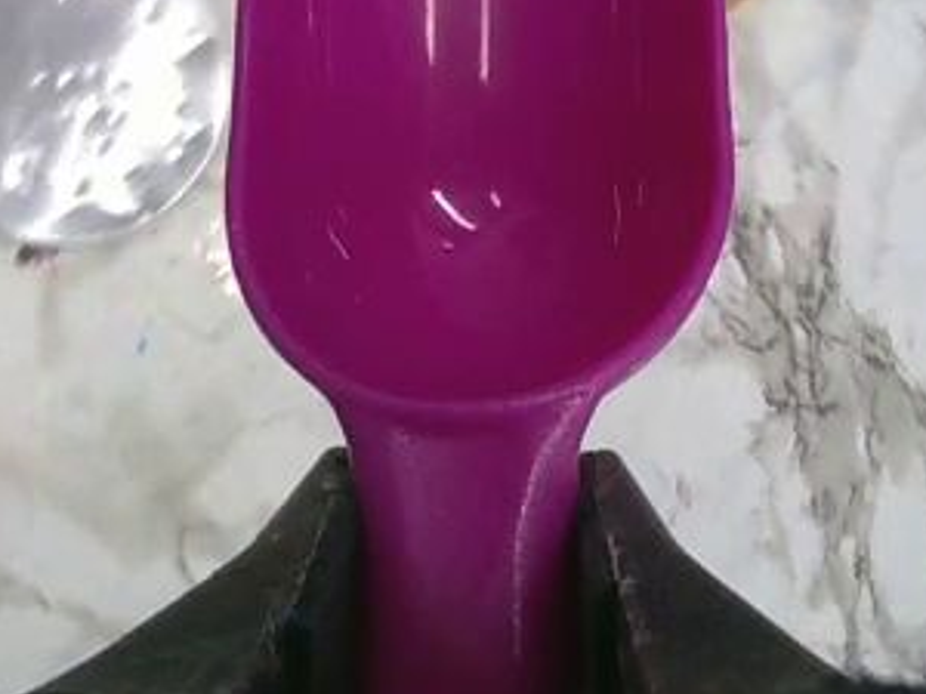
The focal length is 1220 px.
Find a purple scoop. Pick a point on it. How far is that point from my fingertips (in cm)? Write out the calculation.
Where the fingertips would meet: at (489, 476), depth ≈ 14.9 cm
Purple scoop: at (483, 155), depth ≈ 15.6 cm
Forward = object depth − fingertip depth = 15.6 − 14.9 = 0.7 cm
Right of the fingertips ≈ -0.1 cm
Down from the fingertips ≈ -4.0 cm
Distance = √(forward² + right² + down²) = √(0.7² + (-0.1)² + (-4.0)²) = 4.1 cm
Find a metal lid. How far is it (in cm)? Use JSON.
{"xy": [50, 60], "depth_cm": 29.2}
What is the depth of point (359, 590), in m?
0.111
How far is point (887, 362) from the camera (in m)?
0.474
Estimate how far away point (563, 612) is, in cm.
12.1
